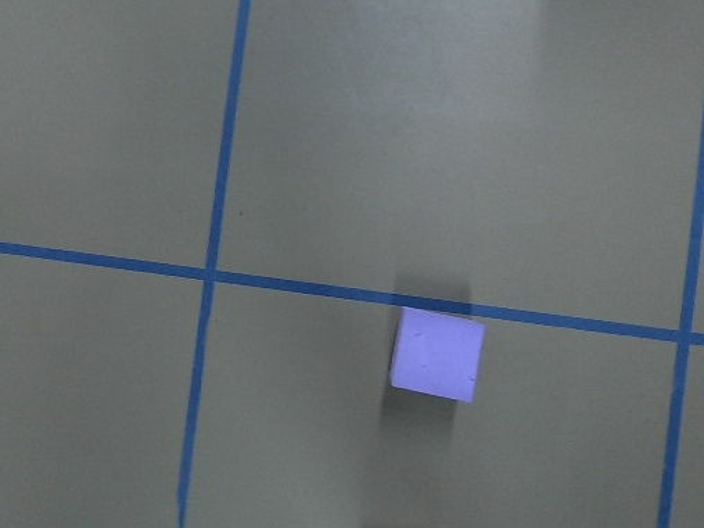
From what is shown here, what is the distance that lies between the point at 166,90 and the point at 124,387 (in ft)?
0.86

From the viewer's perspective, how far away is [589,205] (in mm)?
545

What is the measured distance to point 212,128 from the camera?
1.821ft

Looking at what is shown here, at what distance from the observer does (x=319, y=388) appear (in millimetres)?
544

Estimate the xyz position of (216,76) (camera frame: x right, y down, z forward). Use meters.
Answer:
(-0.118, -0.164, 0.556)

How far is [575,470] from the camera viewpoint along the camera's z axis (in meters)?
0.54

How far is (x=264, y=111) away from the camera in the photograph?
0.55m

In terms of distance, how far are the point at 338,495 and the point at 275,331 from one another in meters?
0.15

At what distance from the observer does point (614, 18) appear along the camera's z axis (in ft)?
1.80

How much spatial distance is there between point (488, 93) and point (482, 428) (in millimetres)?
283

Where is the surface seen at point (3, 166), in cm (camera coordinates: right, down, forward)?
(-31.1, -8.7, 55.8)

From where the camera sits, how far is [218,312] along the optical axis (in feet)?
1.80

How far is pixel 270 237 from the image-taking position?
551 millimetres

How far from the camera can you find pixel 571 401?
540 mm

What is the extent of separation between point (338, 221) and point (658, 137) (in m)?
0.28

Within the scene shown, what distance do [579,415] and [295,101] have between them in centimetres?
35.7

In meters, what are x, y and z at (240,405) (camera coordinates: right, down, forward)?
(-0.096, 0.122, 0.546)

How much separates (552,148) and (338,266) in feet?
0.67
